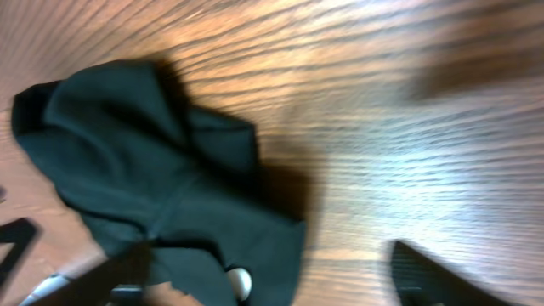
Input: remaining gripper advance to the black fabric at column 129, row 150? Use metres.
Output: Roughly 0.083 metres ahead of the tips.
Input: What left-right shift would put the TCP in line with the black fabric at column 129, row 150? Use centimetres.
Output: Roughly 8.7 centimetres to the left.
